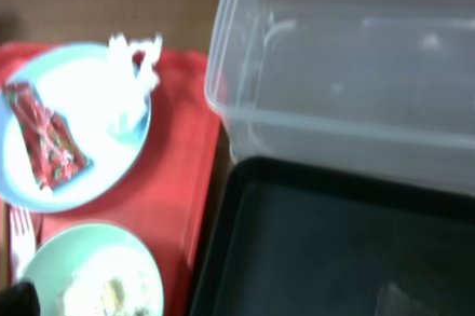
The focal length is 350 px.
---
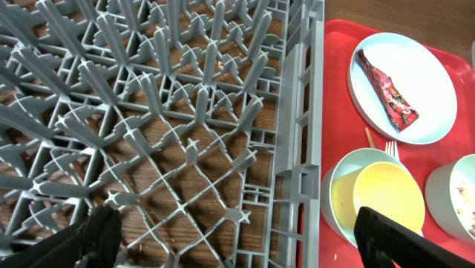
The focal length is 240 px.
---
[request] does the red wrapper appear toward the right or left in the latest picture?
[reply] right
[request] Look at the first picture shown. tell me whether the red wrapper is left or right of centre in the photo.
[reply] left
